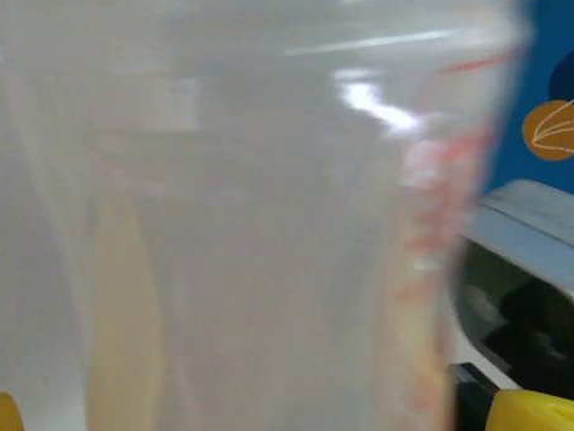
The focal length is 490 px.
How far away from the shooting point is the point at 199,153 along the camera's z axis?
1.081ft

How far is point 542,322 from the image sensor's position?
10.7cm

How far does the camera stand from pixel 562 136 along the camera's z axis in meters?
0.529

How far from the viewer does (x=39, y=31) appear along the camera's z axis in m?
0.290

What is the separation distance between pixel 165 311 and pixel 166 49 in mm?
182

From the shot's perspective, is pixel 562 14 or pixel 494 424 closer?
pixel 494 424

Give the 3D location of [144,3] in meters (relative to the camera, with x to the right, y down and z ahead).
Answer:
(-0.101, -0.150, 0.344)

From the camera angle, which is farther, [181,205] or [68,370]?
[181,205]

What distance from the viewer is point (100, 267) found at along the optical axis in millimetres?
292

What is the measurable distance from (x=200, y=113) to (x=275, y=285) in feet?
0.423

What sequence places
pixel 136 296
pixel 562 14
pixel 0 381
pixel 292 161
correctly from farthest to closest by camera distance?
1. pixel 562 14
2. pixel 292 161
3. pixel 136 296
4. pixel 0 381

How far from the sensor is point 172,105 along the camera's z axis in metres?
0.333

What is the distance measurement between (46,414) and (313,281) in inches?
6.79

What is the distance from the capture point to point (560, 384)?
11.2cm

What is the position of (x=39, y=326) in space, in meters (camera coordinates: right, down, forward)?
(-0.132, 0.059, 0.248)

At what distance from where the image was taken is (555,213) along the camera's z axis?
0.355 ft

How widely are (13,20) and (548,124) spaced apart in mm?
498
